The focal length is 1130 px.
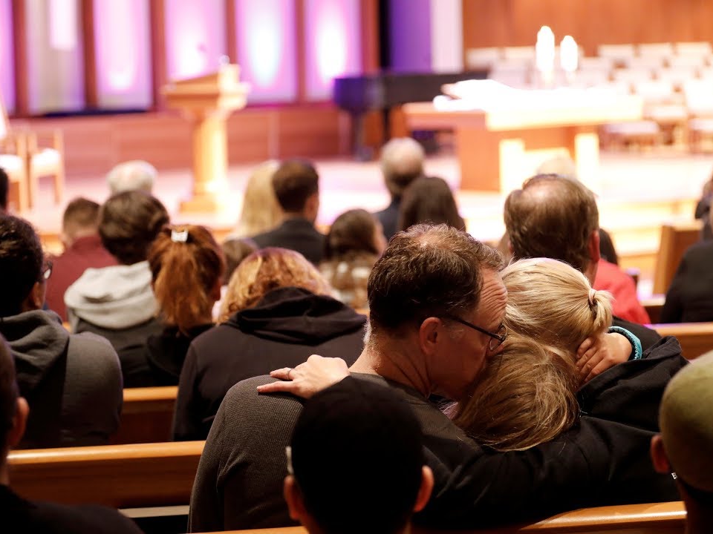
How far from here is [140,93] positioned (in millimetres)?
13564

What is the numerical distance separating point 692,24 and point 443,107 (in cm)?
1138

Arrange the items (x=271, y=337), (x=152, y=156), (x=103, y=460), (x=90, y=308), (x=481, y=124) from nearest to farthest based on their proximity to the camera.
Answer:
(x=103, y=460)
(x=271, y=337)
(x=90, y=308)
(x=481, y=124)
(x=152, y=156)

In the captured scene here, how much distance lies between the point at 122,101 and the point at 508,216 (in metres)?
11.2

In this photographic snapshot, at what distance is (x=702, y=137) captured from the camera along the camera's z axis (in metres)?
14.8

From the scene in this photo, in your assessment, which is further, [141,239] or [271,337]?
[141,239]

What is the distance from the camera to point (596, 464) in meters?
1.92

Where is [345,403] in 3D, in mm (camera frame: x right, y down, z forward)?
(-13, 164, 1349)

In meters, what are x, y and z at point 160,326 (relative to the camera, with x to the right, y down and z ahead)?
(-0.61, 0.18, 3.49)

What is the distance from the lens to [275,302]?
279 cm

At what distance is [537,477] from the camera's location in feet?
5.97

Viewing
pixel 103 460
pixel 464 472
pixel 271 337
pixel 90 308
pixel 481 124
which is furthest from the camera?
pixel 481 124

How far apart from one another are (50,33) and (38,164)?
415 cm

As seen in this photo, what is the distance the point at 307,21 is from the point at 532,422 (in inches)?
523

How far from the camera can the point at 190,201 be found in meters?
8.64

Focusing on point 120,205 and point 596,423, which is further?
point 120,205

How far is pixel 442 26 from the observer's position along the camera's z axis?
15.6 metres

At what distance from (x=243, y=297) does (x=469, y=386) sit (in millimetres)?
1187

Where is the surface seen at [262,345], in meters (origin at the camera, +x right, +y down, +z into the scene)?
(-0.23, 0.19, 2.76)

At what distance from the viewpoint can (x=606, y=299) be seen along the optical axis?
215cm

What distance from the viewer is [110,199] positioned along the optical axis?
156 inches

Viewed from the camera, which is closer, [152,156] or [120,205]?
[120,205]

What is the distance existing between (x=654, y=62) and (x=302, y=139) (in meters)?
5.35
